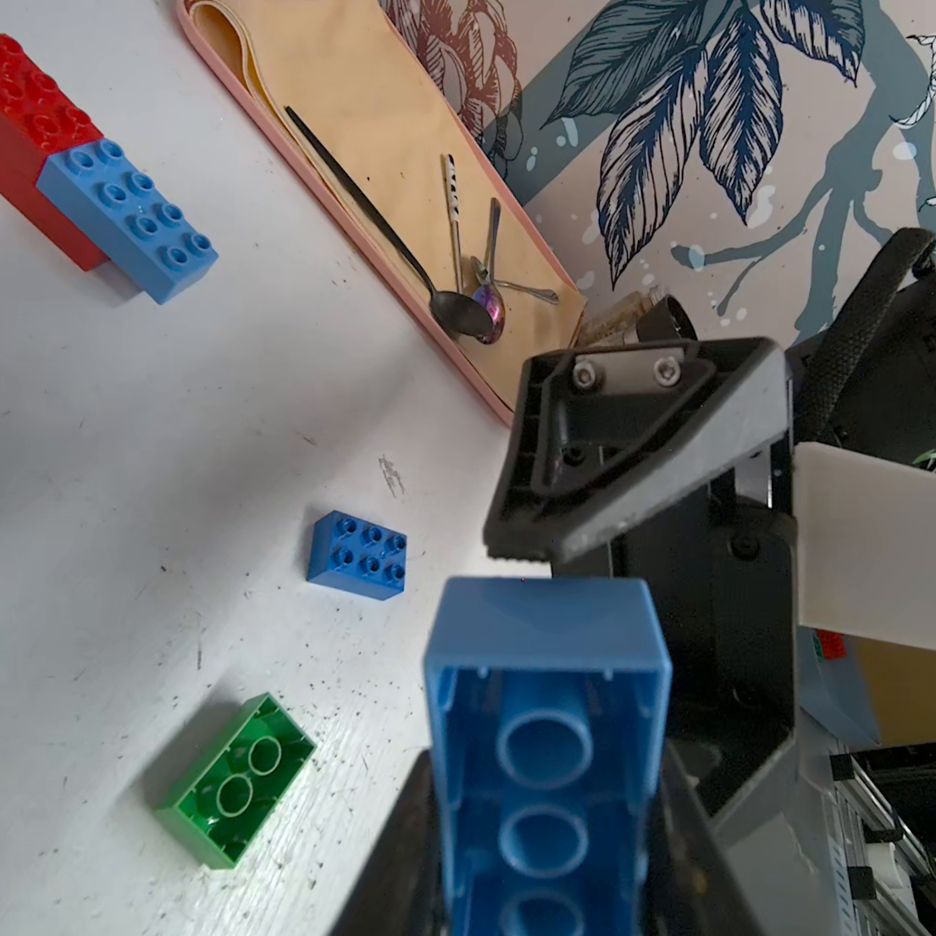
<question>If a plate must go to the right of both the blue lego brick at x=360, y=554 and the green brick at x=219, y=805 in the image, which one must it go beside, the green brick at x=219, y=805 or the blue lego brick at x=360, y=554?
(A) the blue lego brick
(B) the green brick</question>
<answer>(A)</answer>
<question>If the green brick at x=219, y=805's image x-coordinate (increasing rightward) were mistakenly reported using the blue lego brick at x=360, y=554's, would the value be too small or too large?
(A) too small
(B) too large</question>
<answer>(B)</answer>
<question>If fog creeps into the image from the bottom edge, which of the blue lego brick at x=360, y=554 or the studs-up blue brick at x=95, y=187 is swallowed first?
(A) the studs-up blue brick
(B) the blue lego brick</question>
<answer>(B)</answer>
